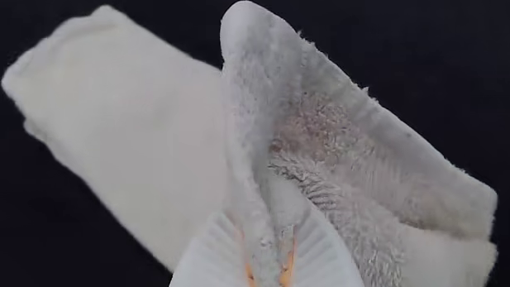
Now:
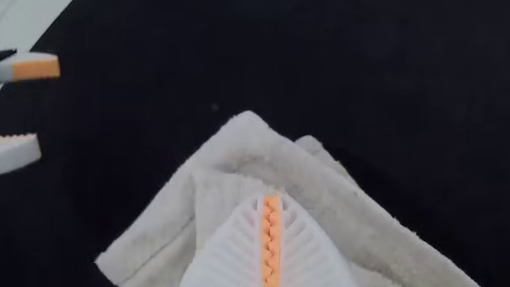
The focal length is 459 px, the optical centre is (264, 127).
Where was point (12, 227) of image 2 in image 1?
out of view
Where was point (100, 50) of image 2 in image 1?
out of view
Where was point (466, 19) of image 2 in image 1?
out of view
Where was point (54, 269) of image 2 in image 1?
out of view
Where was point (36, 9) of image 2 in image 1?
out of view
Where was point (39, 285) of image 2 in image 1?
out of view
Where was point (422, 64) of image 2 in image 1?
out of view
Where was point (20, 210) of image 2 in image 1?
out of view
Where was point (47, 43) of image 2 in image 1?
out of view
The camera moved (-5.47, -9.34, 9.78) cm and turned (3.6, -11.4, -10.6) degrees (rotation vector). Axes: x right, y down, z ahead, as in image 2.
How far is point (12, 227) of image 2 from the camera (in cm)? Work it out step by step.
In image 1: out of view, so can't triangulate
Depth by eye ≈ 32.4 cm
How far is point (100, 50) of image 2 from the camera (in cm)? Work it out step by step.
In image 1: out of view, so can't triangulate
Depth by eye ≈ 38.7 cm
